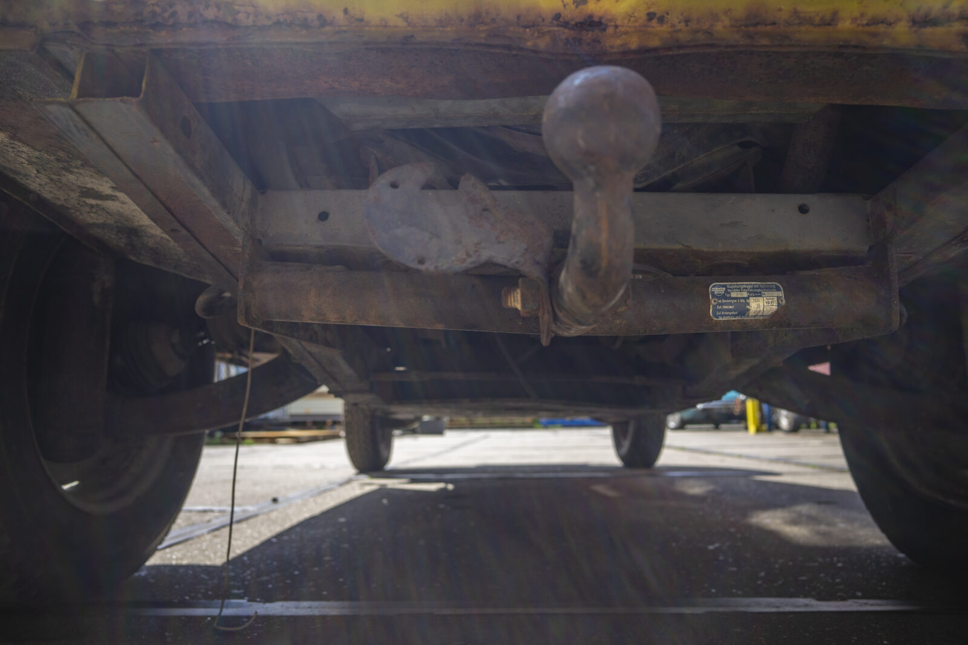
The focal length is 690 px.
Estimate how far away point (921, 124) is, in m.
0.726
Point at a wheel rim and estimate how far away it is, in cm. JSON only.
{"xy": [111, 454], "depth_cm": 111.2}
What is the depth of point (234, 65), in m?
0.587
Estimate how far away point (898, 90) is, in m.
0.599
